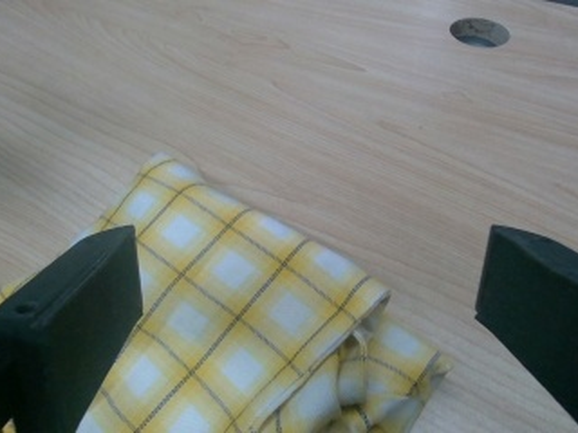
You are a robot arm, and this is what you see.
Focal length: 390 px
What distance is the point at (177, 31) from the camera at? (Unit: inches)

That's 14 in.

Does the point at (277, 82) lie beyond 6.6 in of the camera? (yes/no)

yes

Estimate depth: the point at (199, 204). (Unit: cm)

Roughly 18 cm from the viewpoint.

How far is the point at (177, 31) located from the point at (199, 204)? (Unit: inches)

About 10 in.

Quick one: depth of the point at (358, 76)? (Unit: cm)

I'd estimate 31 cm.

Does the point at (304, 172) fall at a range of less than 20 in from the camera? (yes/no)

yes

